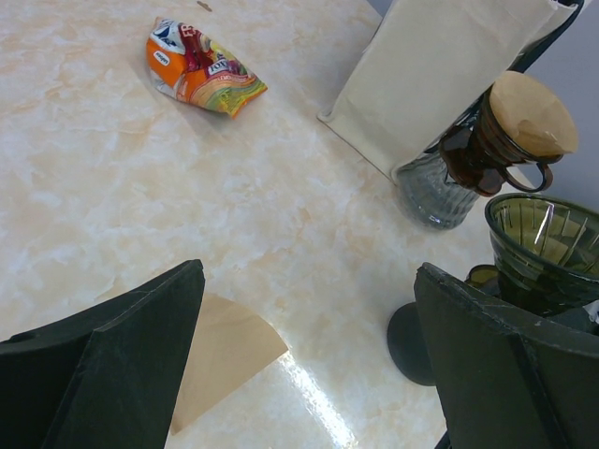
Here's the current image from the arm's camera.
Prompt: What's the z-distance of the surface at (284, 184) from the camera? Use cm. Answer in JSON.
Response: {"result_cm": 44.0}

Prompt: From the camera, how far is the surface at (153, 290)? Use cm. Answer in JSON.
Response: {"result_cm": 10.9}

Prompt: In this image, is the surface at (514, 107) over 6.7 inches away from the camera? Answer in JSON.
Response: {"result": true}

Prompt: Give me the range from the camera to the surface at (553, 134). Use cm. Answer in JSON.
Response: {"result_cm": 35.1}

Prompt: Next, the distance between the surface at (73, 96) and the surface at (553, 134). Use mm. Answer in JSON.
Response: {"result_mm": 495}

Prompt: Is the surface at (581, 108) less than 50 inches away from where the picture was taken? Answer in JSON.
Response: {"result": true}

